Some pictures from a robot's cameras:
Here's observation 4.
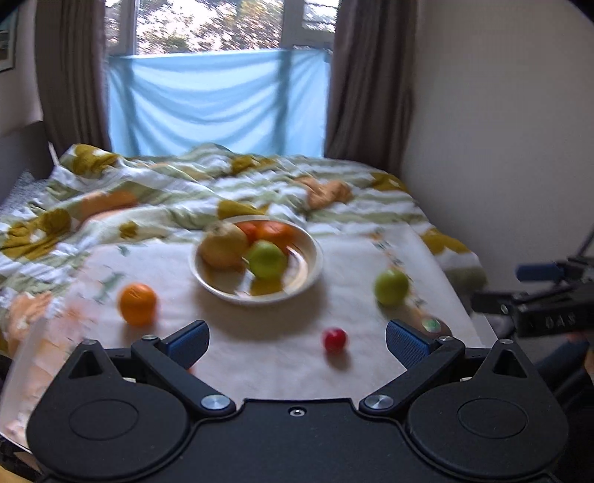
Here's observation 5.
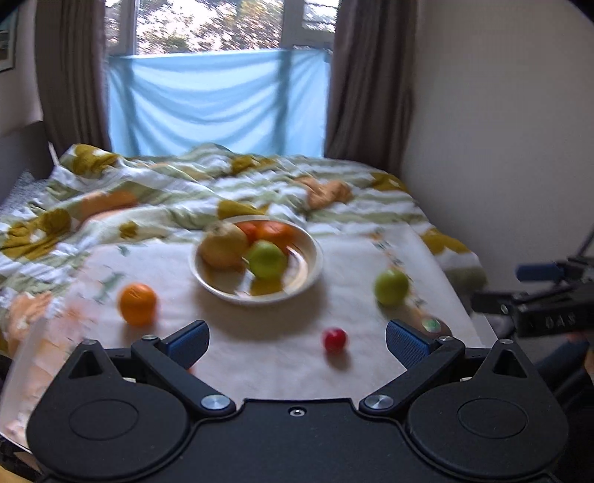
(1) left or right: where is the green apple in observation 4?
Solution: Right.
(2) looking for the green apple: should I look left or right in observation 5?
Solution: Right.
